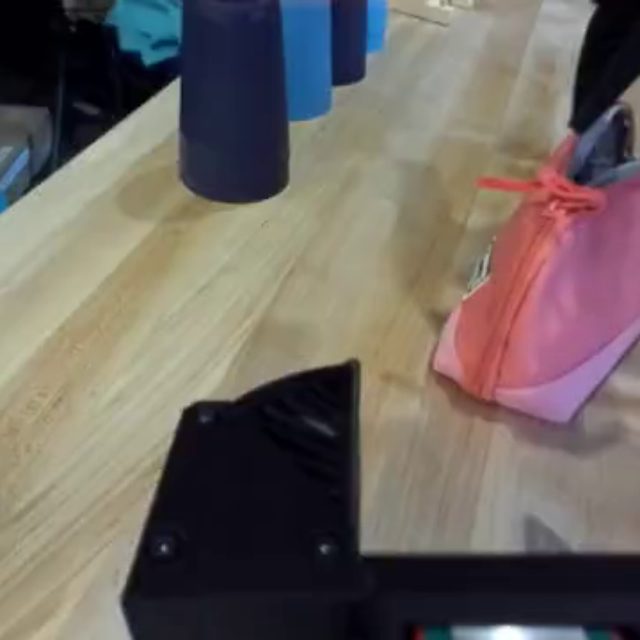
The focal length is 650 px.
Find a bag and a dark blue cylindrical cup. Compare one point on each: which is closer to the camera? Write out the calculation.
Bag: pixel (578, 272), depth ≈ 29.8 cm
Dark blue cylindrical cup: pixel (232, 121), depth ≈ 39.8 cm
Depths: 29.8 < 39.8
Closer: bag
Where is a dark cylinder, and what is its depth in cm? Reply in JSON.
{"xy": [345, 34], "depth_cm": 54.7}
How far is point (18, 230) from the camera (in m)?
0.39
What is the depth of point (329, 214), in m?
0.44
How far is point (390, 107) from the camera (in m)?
0.56
